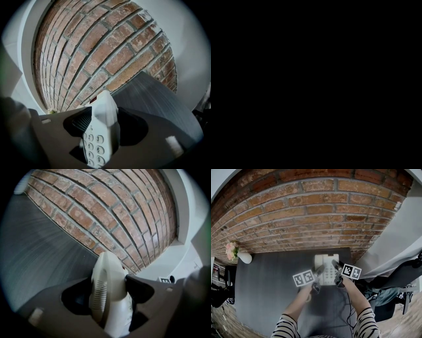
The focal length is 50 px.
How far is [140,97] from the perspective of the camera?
114mm

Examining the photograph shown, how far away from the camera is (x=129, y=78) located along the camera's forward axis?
19.5 centimetres

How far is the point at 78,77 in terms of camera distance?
0.734 ft

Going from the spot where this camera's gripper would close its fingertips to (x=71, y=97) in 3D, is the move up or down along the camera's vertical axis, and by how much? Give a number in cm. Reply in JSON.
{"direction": "down", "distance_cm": 4.9}

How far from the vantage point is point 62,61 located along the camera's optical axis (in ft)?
0.63

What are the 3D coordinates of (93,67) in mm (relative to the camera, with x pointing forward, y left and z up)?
(193, 45, 67)

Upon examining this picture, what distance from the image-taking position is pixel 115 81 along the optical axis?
8.36 inches

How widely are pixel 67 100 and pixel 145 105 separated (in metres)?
0.47

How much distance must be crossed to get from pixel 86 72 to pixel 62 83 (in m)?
0.19

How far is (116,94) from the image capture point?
0.21 metres

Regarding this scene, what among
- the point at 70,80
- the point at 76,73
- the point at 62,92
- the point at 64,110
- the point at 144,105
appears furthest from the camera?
the point at 64,110

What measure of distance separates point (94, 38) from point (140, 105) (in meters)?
0.25

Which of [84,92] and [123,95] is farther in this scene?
[84,92]

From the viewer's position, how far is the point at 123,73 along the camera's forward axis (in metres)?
0.19

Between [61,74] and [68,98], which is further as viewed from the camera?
[68,98]

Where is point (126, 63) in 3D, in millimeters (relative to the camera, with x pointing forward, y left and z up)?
(171, -81, 75)

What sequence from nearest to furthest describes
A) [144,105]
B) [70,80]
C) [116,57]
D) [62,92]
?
[144,105] → [116,57] → [70,80] → [62,92]

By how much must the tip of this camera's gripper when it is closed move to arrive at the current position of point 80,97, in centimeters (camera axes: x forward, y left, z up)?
(18.8, 14.9, -3.8)

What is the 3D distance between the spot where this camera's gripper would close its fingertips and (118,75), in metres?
0.14

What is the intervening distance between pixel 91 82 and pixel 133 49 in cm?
21.8

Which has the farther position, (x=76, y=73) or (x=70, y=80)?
(x=70, y=80)

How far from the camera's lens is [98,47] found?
15.6 cm

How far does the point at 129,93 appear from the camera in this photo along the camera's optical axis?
0.16 m

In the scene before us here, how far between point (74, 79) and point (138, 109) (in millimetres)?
287

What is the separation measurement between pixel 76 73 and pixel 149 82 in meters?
0.29

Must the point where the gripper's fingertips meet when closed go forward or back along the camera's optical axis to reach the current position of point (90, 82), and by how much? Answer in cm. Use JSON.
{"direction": "forward", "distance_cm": 12.2}

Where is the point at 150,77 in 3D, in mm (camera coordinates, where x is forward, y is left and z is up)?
(124, -143, 21)
